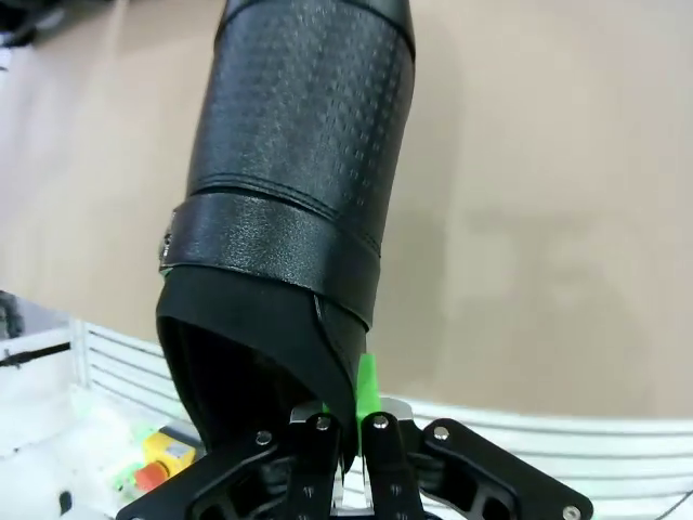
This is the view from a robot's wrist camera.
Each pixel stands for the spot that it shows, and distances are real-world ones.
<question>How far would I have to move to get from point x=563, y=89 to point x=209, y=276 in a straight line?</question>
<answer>251 mm.</answer>
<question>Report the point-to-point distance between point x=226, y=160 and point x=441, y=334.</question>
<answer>199 mm.</answer>
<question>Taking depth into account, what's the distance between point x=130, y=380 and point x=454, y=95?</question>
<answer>582 mm.</answer>
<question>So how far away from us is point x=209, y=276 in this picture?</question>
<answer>94 mm.</answer>
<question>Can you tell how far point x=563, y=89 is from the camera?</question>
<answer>220 mm.</answer>
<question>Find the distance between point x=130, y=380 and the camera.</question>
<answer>531 mm.</answer>
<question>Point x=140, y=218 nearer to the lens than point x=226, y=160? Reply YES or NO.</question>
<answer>NO.</answer>
